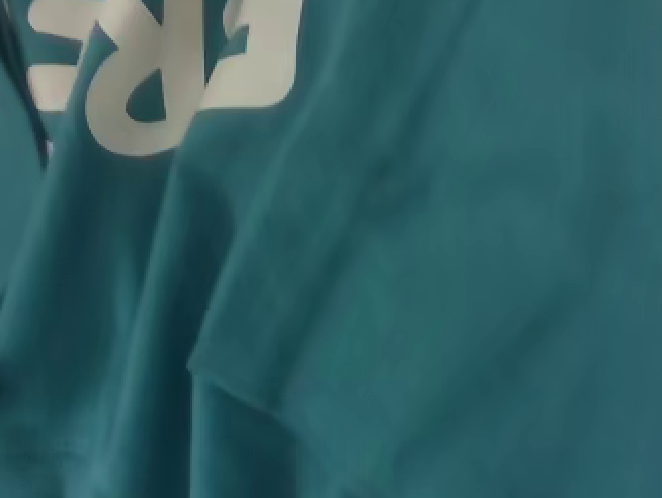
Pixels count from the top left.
Range to the spot at x=118, y=306 (inches)? Round it.
=> approximately 12 inches
whats closer to the camera the spot at x=349, y=79 or the spot at x=65, y=393
=> the spot at x=349, y=79
Say the depth of the shirt at x=442, y=298. I need it in inches. Round it.
=> approximately 10 inches
Tell me how far into the scene the spot at x=521, y=337 sits, measured from the camera. I need it in inches. Round it.
=> approximately 9 inches
Along the viewing direction, how far away is the spot at x=492, y=19 (inches)? Round it.
=> approximately 10 inches
What's the range from the camera to the spot at x=416, y=446 (inches)? Round it.
=> approximately 10 inches
Need depth of the spot at x=650, y=480 from the camera. I need it in inches. Round it.
=> approximately 8 inches
Compute the norm of the vector from the spot at x=349, y=79 to the shirt at x=442, y=298. I need it in inches. Round it.
=> approximately 2 inches
